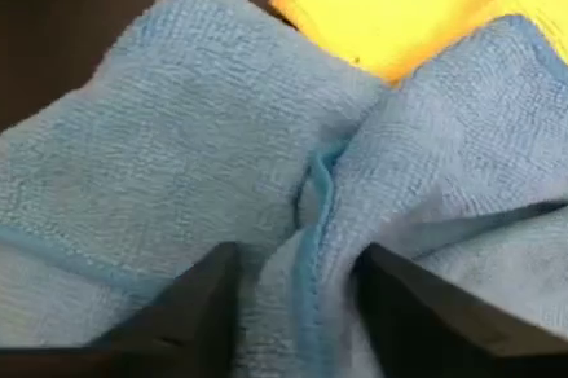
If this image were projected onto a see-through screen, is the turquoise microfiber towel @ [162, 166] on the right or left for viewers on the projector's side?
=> left
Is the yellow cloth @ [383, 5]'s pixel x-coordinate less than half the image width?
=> no
